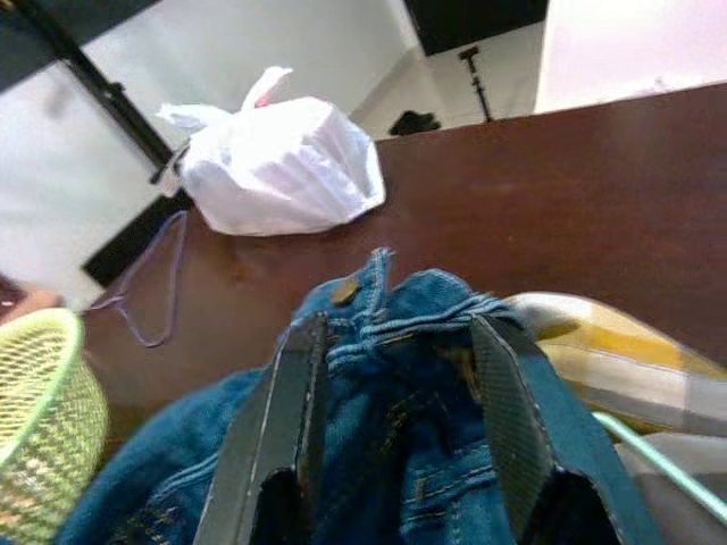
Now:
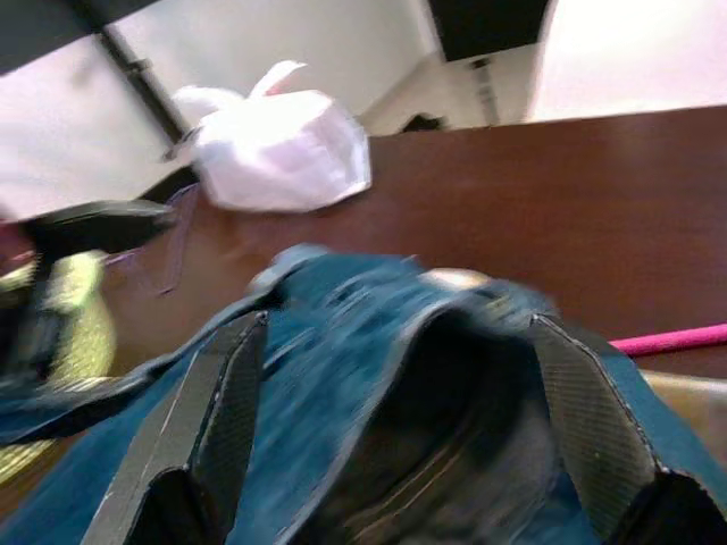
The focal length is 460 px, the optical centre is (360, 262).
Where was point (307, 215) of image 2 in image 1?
[316, 237]
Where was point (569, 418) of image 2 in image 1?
on the gripper
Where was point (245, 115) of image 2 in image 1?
[238, 130]
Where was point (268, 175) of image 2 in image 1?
[268, 196]
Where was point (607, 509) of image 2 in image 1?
on the gripper
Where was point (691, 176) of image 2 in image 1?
out of view
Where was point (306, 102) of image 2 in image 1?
[304, 111]
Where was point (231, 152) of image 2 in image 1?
[223, 173]
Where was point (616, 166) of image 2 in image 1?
[694, 152]
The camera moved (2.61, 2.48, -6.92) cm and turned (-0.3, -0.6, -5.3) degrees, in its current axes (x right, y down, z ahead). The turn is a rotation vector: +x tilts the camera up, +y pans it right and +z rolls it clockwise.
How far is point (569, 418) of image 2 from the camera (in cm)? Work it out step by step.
Same point in image 1: it moves with the camera, so can't triangulate
Depth by eye ≈ 8.9 cm
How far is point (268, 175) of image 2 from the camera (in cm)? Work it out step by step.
Same point in image 1: (268, 196)
Lens distortion: small
With the camera's turn undone = (268, 196) rotated by (0.3, 0.6, 5.3) degrees = (280, 186)
Shift in x = 280 − 268 = 12 px
Pixels from centre = 280 − 360 = -80 px
Depth = (focal length × move right − pixels from centre × move ahead) / shift = (460 × 2.61 − (-80) × (-6.92)) / 12 = (1200.6 − 553.6) / 12 = 647 / 12 = 53.9 cm
